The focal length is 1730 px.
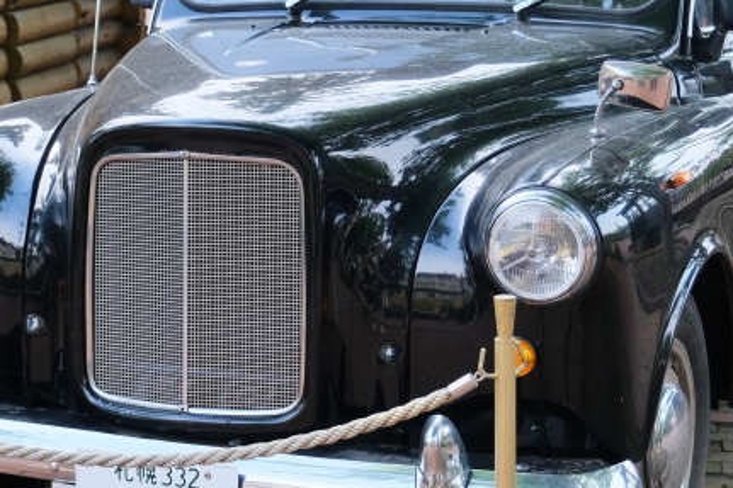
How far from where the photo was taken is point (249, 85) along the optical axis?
14.4ft

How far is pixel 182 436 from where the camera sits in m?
4.17

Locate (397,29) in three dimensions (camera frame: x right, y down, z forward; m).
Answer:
(0.09, -0.62, 4.96)

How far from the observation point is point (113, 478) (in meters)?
4.04

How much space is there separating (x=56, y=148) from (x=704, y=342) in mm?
1791

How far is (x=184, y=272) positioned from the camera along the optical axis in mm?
4137

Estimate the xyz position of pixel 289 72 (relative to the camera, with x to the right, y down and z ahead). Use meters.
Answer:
(-0.20, -0.45, 4.52)

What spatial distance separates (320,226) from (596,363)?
27.7 inches

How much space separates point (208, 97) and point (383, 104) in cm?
44

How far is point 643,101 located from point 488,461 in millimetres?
1081

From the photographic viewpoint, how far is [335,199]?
4.04 metres

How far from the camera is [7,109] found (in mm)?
4918

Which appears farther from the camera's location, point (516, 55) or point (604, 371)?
point (516, 55)

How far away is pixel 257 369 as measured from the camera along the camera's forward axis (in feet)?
13.6

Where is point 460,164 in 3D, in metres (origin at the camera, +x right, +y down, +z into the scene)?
(0.22, -0.19, 4.13)

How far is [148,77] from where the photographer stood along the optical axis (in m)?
4.62

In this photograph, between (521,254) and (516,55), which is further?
(516,55)

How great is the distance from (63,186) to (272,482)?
0.99m

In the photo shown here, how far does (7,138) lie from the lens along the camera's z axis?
457cm

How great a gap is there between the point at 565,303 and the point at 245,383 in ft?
2.64
